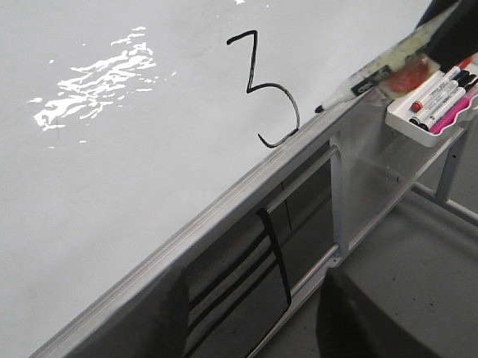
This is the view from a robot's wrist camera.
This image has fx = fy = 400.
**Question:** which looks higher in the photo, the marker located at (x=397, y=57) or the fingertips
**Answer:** The marker located at (x=397, y=57).

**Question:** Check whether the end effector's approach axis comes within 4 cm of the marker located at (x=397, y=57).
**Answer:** No.

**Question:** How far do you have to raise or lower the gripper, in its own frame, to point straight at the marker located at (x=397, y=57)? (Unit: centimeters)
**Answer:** Up 5.5 cm.

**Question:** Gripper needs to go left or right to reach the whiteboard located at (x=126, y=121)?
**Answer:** Left.

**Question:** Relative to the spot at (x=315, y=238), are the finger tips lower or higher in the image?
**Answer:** Lower.

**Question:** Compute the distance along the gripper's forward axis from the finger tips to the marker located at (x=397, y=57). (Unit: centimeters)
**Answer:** 15.9 cm.

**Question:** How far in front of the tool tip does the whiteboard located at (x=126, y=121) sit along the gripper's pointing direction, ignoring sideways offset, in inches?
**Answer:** 8.8 in.

